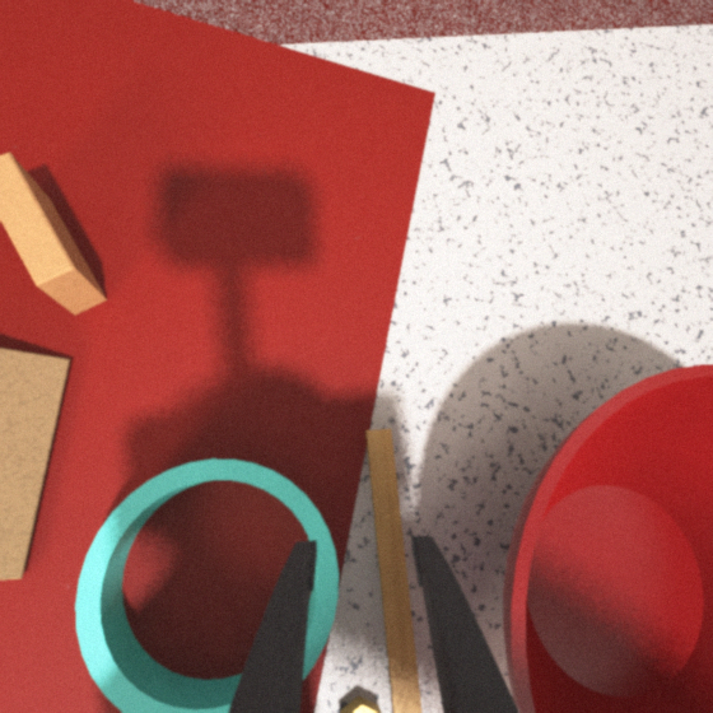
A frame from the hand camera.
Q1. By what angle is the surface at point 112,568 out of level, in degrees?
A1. 90

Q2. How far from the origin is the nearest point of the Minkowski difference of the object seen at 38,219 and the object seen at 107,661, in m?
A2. 0.083

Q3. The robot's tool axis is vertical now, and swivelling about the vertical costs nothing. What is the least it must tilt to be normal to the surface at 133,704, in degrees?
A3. 0

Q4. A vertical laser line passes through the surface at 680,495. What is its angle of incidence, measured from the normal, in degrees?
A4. 56

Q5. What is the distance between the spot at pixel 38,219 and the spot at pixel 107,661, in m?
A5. 0.162

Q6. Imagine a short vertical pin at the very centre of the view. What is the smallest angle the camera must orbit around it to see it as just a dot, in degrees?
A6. 16

